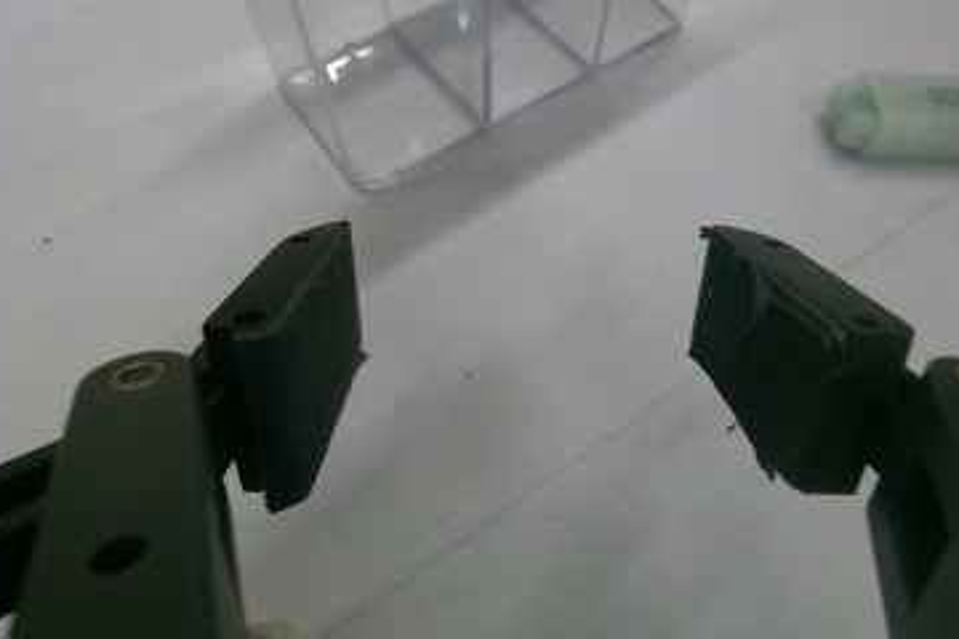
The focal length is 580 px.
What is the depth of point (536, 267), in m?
0.154
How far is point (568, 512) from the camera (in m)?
0.126
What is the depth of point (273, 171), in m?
0.167
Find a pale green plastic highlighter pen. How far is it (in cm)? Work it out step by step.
Location: (949, 118)
Opposite edges: (938, 157), (940, 77)
Size in the image = √((940 - 938)² + (157 - 77)²) = 80 px
Physical size ≈ 2.3 cm
Depth = focal length · physical size / size in the image = 580 · 2.3 / 80 = 16.7 cm
